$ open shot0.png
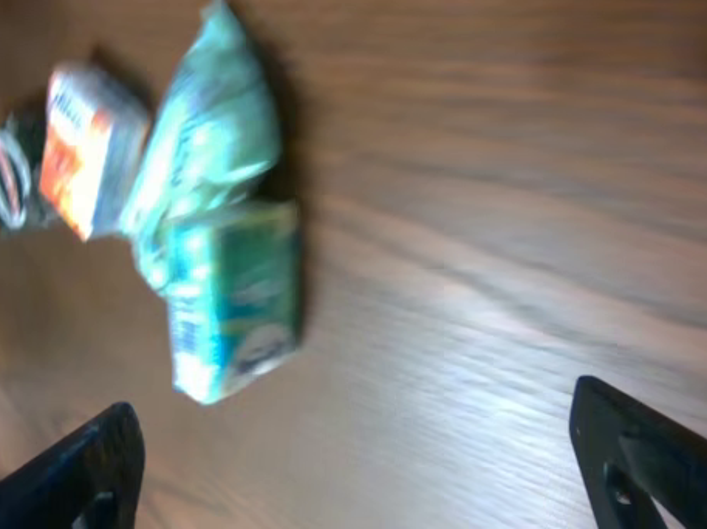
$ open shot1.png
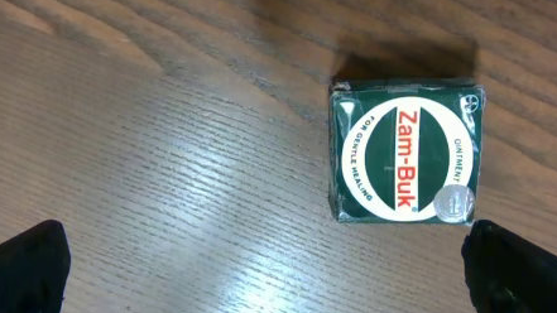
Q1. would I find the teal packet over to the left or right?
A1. right

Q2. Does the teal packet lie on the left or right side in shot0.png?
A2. left

